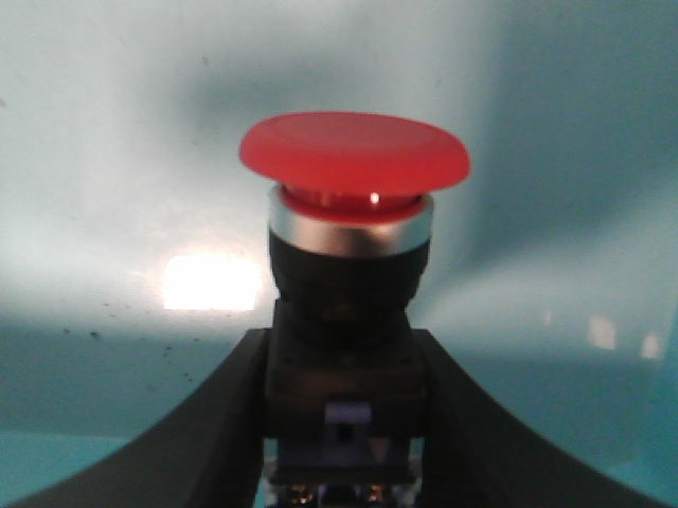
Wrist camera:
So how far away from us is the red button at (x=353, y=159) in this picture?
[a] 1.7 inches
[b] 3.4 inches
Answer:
b
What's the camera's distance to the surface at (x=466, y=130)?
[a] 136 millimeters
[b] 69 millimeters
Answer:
a
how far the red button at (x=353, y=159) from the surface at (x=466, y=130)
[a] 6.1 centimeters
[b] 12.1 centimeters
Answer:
a
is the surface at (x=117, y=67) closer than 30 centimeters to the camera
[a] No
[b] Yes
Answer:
b
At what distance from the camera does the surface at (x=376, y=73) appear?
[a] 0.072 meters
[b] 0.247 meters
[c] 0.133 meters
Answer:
c
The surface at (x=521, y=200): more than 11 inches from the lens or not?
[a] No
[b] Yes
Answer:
a
